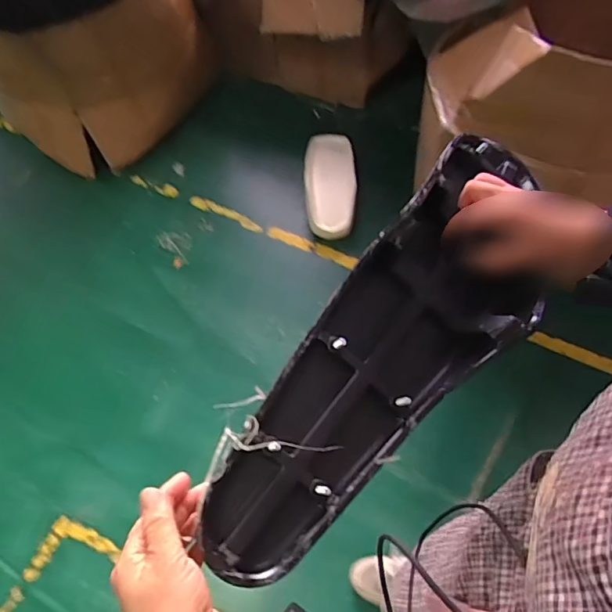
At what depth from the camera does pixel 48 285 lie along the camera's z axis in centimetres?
166.2

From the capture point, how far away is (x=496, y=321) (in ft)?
1.552

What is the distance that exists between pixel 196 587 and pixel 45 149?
6.482 feet

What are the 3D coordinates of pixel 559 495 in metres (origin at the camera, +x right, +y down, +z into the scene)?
(0.155, 0.115, 0.300)

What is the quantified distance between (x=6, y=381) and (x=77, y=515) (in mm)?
502

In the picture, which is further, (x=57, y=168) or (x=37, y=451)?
(x=57, y=168)

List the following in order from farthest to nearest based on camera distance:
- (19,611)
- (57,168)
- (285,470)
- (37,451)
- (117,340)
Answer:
(57,168)
(117,340)
(37,451)
(19,611)
(285,470)

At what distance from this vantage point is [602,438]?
304 millimetres

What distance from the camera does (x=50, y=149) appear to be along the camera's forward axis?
1840 mm

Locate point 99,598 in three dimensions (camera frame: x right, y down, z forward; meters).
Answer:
(-0.520, 0.737, 1.238)

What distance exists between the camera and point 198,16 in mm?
1747

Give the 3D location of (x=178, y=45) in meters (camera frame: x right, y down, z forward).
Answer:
(-0.394, -0.805, 1.514)

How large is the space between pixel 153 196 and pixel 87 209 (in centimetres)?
23.4

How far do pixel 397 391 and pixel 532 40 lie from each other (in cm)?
79.4

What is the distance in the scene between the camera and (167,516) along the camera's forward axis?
0.342 metres

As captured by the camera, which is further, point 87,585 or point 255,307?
point 255,307

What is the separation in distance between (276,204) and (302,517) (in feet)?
5.991

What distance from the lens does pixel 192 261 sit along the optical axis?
5.592ft

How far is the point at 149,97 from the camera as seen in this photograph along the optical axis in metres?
1.677

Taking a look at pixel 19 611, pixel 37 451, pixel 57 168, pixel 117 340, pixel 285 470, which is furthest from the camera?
pixel 57 168

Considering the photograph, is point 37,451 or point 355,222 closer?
point 37,451

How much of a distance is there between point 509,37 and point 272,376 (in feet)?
3.464

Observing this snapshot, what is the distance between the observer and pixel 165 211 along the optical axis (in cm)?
176.5
